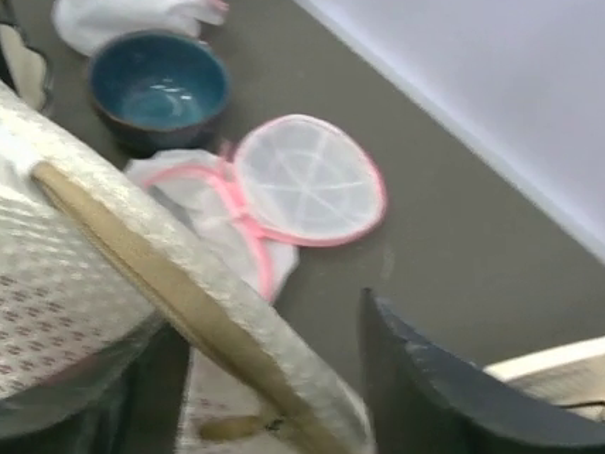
The scene depth at point column 412, row 297 is 542 mm.
From the viewpoint, the blue bowl seen at column 157, row 88 is farther than point column 327, row 310 by approximately 81 mm.
The camera sees point column 168, row 311 at a depth of 97 mm.
Looking through the camera, point column 474, row 341 is about 529 mm away.
Point column 546, row 193 is at a depth of 651 mm.
